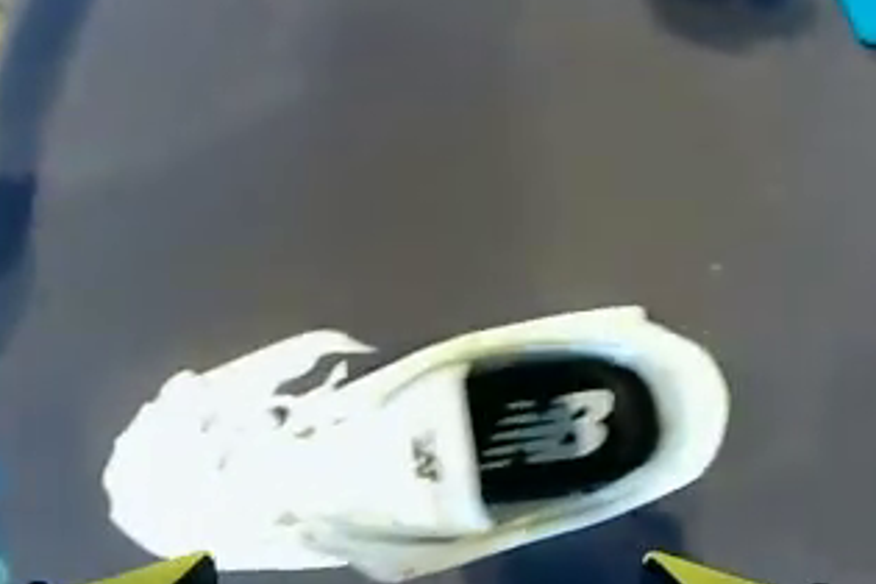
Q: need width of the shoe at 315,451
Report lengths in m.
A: Somewhere near 0.074 meters.
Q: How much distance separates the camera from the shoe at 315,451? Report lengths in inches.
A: It's 8.2 inches away.
